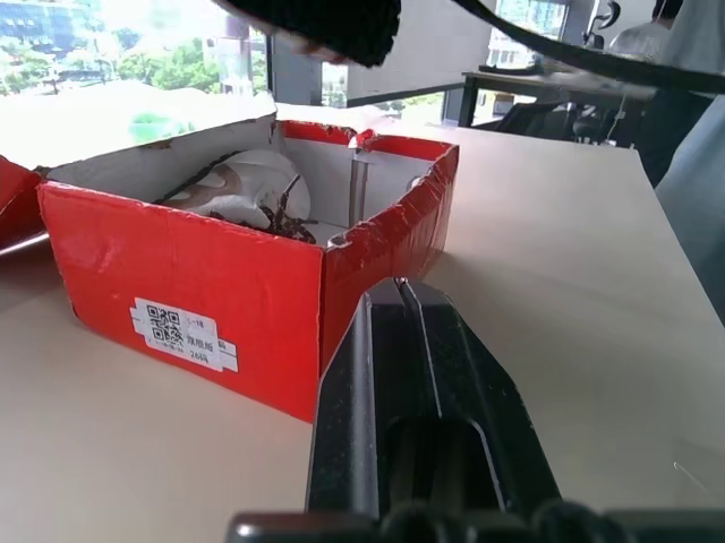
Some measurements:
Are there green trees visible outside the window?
Yes, there are.
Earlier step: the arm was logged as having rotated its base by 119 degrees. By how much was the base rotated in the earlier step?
119 degrees
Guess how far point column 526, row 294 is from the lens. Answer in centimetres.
I'd say 29.0 cm.
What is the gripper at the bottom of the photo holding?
Nothing.
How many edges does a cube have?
A cube has twelve edges.
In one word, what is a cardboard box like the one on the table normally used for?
Storage
